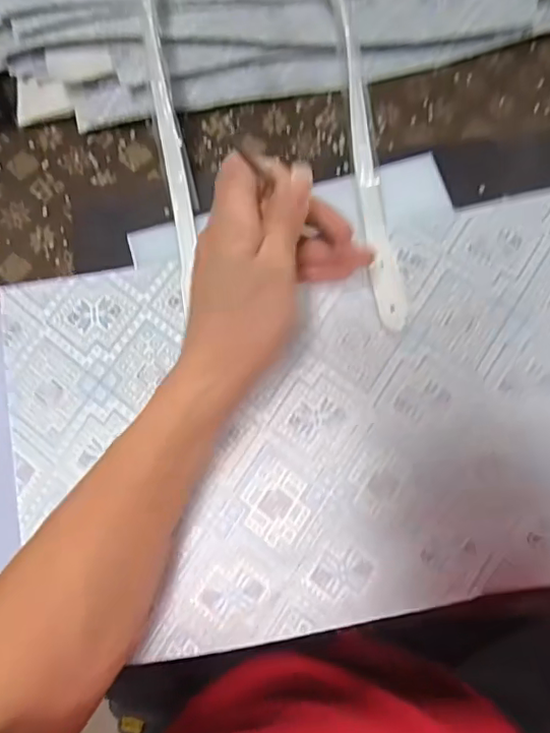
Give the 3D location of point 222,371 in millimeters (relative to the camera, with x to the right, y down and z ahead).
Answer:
(-29, 4, 309)

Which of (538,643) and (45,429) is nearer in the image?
(45,429)

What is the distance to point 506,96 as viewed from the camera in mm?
486

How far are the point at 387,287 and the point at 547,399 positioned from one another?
133 millimetres

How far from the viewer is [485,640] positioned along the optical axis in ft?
1.591

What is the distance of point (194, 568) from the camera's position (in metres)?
0.359

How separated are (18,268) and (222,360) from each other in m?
0.238

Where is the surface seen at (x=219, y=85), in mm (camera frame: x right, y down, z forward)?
(-45, -225, 479)

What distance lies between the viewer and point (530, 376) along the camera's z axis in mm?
388

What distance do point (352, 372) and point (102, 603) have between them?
0.703 ft

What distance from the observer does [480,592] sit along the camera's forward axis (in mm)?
368

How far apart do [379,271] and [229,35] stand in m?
0.225

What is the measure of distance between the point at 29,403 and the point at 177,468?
0.503 feet

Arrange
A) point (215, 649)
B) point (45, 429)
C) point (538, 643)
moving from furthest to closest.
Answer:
point (538, 643) > point (45, 429) > point (215, 649)

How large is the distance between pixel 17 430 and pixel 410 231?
313 mm

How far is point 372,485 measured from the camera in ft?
1.230

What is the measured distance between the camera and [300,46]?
1.544 feet

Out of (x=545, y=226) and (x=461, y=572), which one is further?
(x=545, y=226)

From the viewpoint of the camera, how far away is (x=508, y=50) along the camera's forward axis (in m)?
0.500

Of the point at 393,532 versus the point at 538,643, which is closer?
the point at 393,532

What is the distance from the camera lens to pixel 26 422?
15.47 inches

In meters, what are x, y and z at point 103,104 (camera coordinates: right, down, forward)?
(-0.138, -0.208, 0.471)

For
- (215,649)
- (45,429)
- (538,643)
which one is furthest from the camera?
(538,643)
